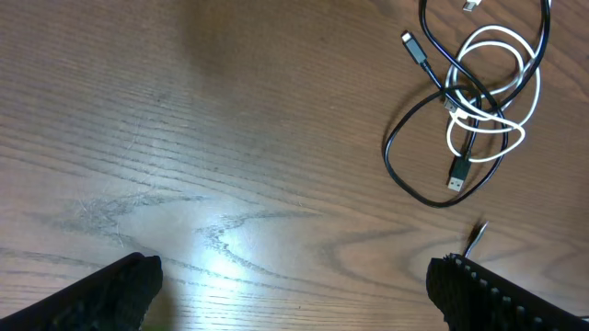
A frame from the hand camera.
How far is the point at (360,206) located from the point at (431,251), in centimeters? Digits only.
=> 11.5
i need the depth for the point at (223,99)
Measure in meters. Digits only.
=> 0.230
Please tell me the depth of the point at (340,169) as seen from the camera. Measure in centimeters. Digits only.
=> 27.4
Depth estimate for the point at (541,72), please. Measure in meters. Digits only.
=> 0.301
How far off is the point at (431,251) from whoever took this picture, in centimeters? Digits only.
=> 33.6
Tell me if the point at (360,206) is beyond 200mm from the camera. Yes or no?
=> Yes
